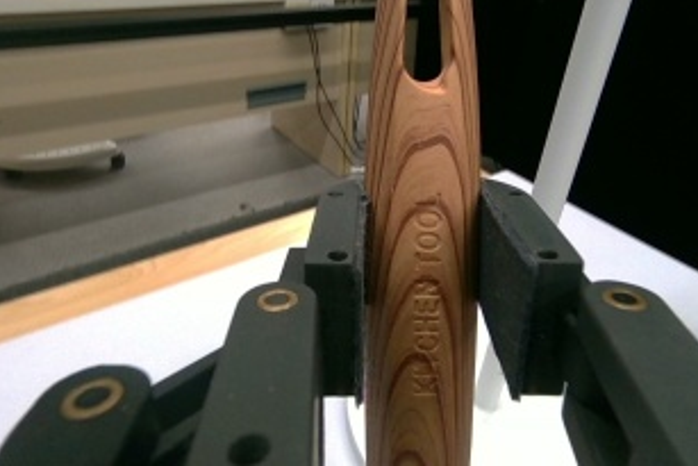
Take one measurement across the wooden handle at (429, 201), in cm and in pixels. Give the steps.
Actual size ≈ 2.0 cm
Edge pixels: (371, 201), (476, 201)
Apparent size = 476 - 371 = 105 px
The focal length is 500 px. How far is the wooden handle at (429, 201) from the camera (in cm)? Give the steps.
Depth = focal length · actual size / apparent size = 500 · 2.0 / 105 = 9.5 cm
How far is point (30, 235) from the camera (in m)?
1.477
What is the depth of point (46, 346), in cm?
39.5
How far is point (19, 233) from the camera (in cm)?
148.6
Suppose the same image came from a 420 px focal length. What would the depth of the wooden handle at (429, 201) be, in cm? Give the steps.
Depth = focal length · actual size / apparent size = 420 · 2.0 / 105 = 8.0 cm
